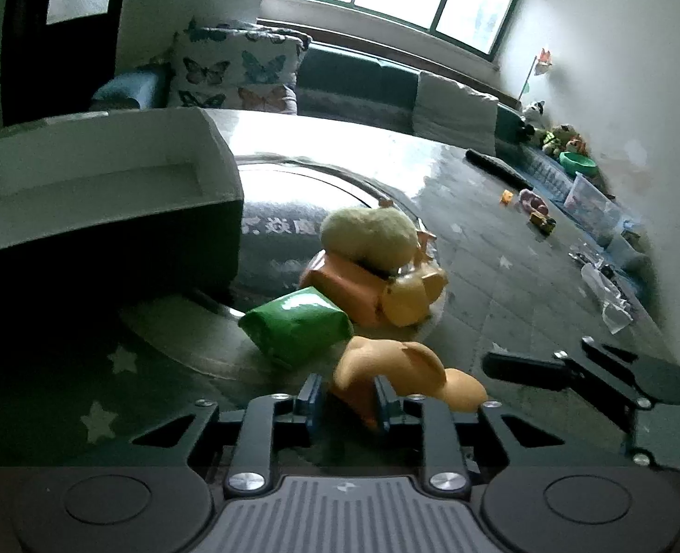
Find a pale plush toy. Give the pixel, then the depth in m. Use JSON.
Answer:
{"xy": [369, 237], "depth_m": 0.270}

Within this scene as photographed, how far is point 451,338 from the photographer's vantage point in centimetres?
26.1

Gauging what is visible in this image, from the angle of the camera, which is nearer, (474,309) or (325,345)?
(325,345)

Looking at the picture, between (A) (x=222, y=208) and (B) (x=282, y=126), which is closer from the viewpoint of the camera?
(A) (x=222, y=208)

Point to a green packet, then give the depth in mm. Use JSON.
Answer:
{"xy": [299, 326], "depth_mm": 195}

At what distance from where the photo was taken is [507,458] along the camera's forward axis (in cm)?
6.0

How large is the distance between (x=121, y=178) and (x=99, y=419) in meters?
0.25

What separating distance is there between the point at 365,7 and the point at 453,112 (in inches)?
47.11

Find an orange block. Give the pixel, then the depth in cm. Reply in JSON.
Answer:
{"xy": [346, 289], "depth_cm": 24.4}

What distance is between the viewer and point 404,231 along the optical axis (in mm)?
267

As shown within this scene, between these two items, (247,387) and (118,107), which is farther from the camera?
(118,107)

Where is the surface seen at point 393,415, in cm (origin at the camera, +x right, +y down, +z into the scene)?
(1.8, 4.7, 10.9)

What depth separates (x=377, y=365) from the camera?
16.8 cm

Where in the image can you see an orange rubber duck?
[392,372]

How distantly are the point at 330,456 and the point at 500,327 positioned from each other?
0.653ft

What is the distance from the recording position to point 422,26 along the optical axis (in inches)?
87.11

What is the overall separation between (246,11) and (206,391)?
6.468 feet

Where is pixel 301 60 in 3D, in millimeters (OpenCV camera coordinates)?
(-200, -1110, 1514)

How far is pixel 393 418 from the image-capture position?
0.11 metres

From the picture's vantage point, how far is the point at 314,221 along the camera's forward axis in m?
0.34

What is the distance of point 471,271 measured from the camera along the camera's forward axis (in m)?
0.34
